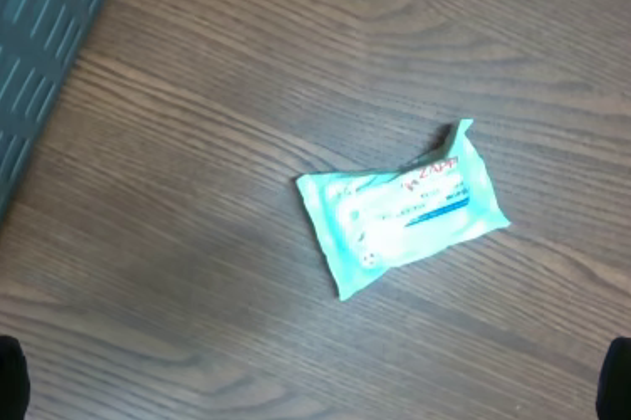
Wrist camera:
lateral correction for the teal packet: Right
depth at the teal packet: 350 millimetres
